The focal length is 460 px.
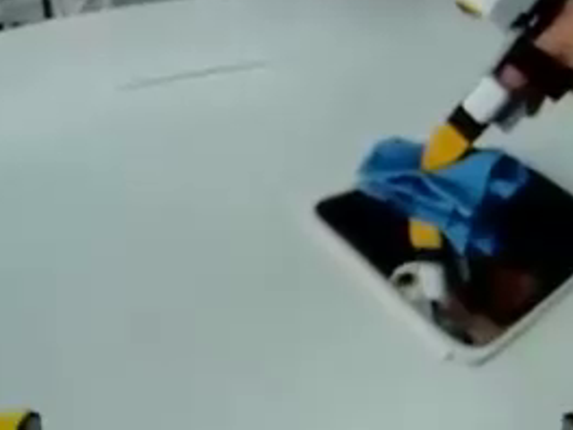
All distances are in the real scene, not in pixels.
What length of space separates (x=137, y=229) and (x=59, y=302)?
0.08 metres

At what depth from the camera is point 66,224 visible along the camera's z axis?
31.5 centimetres

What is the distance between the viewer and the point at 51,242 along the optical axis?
29.8 cm

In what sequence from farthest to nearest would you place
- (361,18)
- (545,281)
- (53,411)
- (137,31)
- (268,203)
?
(361,18) → (137,31) → (268,203) → (545,281) → (53,411)

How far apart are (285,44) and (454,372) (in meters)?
0.62

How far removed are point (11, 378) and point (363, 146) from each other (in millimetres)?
351

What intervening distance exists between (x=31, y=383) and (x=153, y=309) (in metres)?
0.08

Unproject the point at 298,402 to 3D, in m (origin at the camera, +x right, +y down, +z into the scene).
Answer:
(0.006, 0.091, 0.211)

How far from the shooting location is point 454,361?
0.758 feet

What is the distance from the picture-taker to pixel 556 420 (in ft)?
0.64

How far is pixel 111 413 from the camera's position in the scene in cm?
19.8

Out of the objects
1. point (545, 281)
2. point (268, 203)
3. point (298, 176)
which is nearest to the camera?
point (545, 281)

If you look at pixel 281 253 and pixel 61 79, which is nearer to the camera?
pixel 281 253

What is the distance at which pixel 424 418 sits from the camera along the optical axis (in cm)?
20.3

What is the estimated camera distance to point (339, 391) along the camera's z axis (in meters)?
0.22

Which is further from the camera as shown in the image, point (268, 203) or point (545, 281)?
point (268, 203)

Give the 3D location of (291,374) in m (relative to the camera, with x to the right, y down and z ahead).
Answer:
(0.003, 0.081, 0.225)

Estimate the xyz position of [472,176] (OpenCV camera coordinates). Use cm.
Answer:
(13.5, -2.8, 31.7)

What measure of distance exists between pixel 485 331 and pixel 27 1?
2.95 metres

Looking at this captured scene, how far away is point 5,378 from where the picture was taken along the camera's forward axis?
0.20 m

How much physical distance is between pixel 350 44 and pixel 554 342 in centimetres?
62.8

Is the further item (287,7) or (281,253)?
(287,7)

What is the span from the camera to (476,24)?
104.6cm
